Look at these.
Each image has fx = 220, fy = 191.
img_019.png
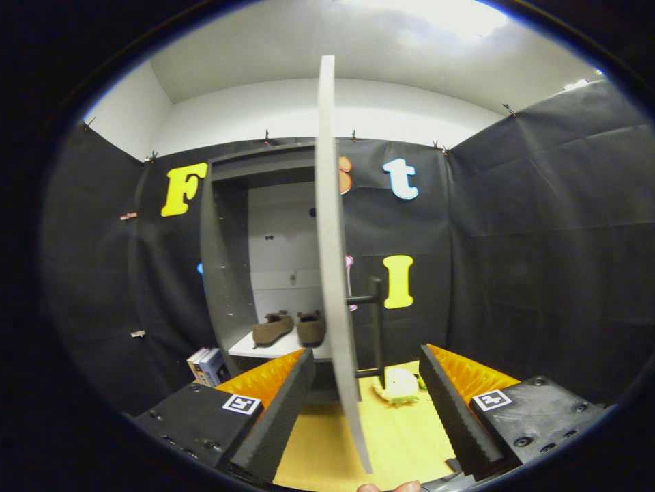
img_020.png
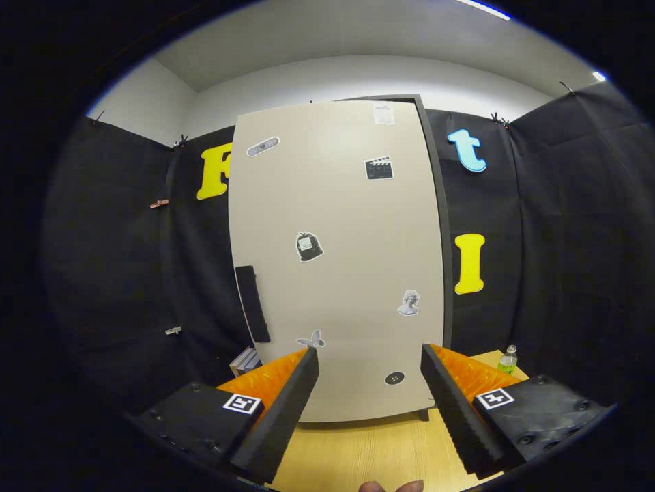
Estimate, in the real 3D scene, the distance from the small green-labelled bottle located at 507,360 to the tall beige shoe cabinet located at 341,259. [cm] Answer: 64.4 centimetres
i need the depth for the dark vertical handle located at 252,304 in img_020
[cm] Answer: 31.6 centimetres
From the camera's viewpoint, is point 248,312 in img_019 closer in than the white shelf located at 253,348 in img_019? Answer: No
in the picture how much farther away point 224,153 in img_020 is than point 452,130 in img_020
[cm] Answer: 11.7 centimetres
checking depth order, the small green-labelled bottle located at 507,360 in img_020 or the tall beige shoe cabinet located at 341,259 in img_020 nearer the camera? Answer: The tall beige shoe cabinet
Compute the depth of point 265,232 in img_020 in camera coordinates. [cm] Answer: 32.2 centimetres
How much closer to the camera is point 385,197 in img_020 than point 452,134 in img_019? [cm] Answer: 80.0 centimetres
